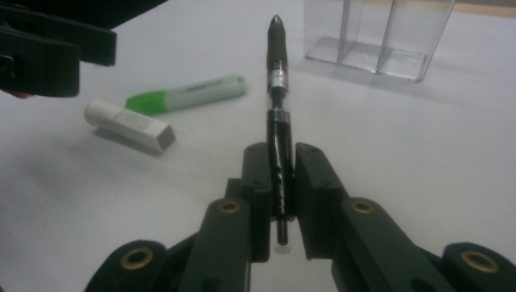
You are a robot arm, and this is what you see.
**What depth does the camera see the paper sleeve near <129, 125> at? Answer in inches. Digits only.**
8.8

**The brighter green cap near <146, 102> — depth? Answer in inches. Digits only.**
10.2

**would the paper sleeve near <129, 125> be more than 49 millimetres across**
no

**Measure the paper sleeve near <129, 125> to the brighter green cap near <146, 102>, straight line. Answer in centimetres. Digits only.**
4.2

